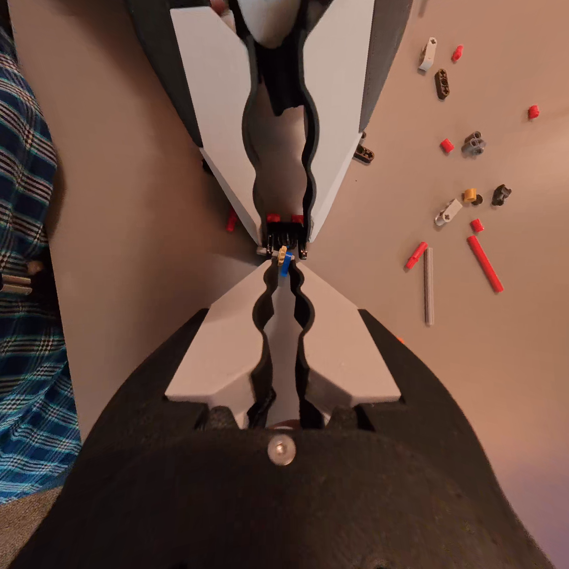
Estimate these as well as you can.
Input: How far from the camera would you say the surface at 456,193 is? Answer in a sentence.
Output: It's about 0.18 metres away.
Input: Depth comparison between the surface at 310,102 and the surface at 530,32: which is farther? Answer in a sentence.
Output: It would be the surface at 530,32.
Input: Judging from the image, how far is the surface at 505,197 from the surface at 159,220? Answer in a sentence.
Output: My estimate is 0.25 metres.
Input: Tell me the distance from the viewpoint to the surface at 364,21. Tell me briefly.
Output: Around 0.08 metres.
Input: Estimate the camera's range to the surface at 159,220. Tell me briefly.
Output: 0.14 metres or so.
